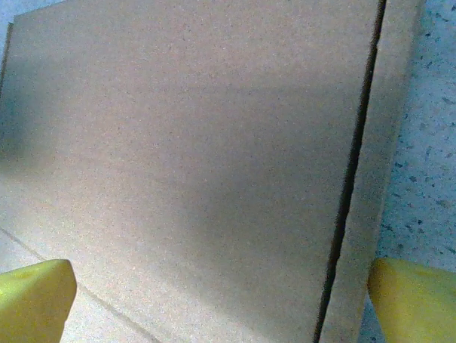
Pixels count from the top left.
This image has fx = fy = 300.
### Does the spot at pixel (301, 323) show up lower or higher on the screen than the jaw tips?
Lower

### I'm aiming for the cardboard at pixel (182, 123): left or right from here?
Left

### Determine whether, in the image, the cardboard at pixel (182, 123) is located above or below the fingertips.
Above

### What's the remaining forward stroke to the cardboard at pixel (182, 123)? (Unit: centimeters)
10.0 cm

